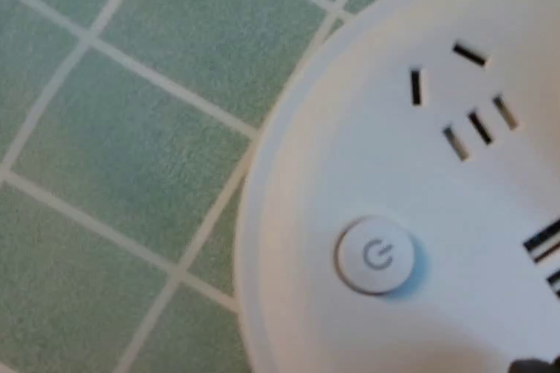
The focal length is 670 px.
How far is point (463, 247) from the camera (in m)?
0.134
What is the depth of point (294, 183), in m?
0.133
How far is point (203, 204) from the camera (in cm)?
16.0
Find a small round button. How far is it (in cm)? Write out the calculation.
Pixel: (375, 245)
Edge pixels: (335, 255), (414, 255)
Size in the image = 414 − 335 = 79 px
Actual size ≈ 1.5 cm
Depth = focal length × actual size ÷ size in the image = 670 × 1.5 ÷ 79 = 12.7 cm
